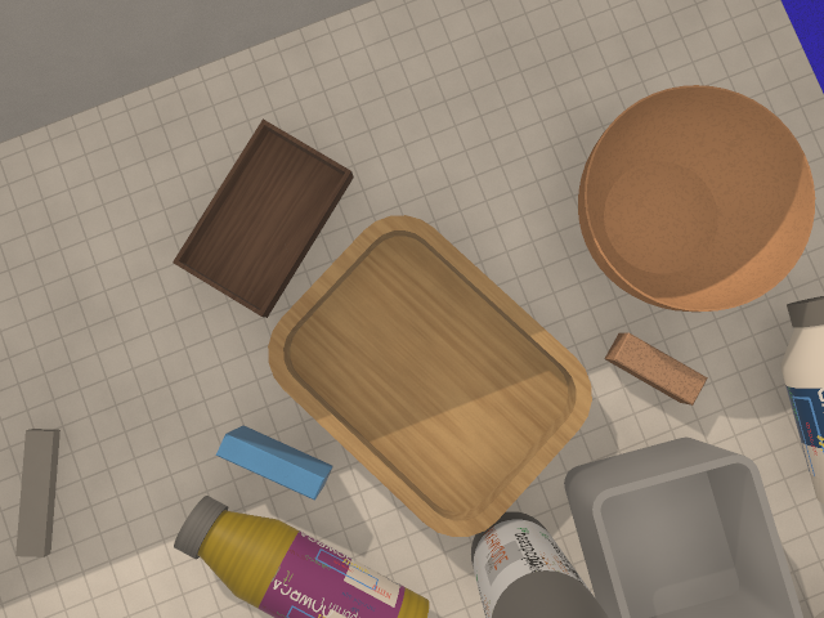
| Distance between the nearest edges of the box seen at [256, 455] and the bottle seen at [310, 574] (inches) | 1 inch |
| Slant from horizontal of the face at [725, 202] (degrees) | 37 deg |
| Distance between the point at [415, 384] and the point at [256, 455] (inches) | 4 inches |
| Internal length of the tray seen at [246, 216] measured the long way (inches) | 4 inches |
